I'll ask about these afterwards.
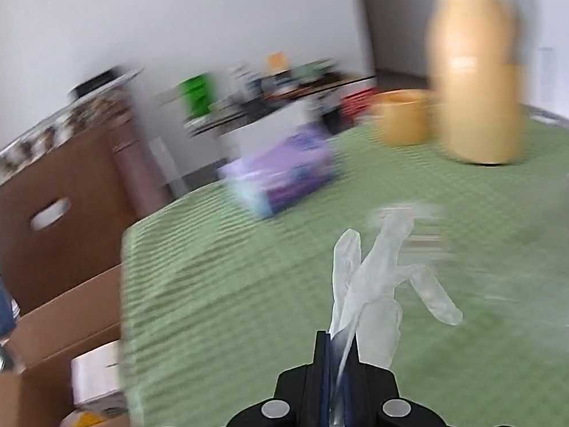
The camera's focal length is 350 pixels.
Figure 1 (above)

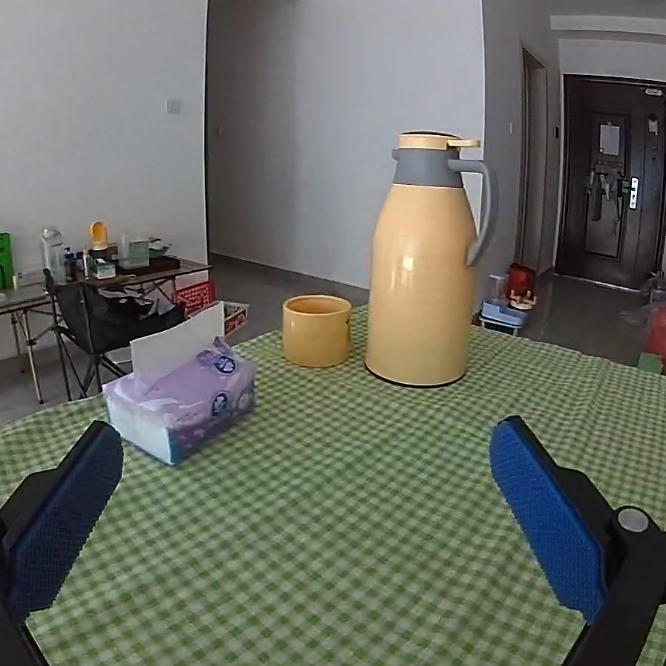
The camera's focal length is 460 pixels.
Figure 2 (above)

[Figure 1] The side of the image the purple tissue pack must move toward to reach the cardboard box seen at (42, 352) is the left.
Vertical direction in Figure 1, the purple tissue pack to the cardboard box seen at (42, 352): down.
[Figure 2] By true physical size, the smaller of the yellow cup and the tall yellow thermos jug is the yellow cup.
